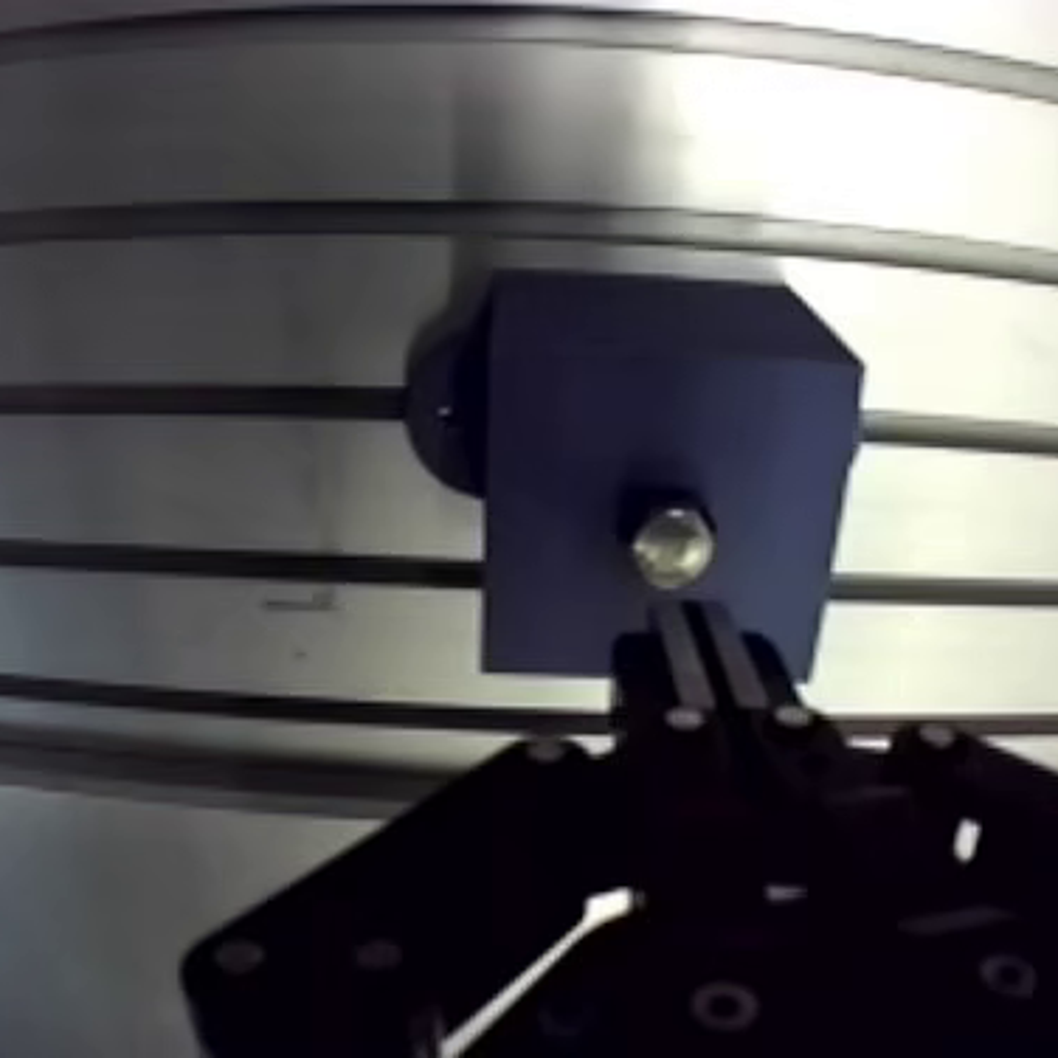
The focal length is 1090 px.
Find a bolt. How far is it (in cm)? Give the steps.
Position in the image: (671, 544)
Opposite edges: (636, 565), (709, 528)
Span in the image = sqrt((709 - 636)^2 + (565 - 528)^2) = 82 px
Physical span: about 1.6 cm
Depth = focal length * physical span / span in the image = 1090 * 1.6 / 82 = 21.3 cm
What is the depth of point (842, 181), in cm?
25.1
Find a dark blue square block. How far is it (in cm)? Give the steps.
Position in the image: (671, 384)
Opposite edges: (484, 473), (844, 477)
Span in the image = sqrt((844 - 484)^2 + (477 - 473)^2) = 360 px
Physical span: about 7.3 cm
Depth = focal length * physical span / span in the image = 1090 * 7.3 / 360 = 22.1 cm
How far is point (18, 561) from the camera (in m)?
0.311
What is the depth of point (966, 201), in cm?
25.1
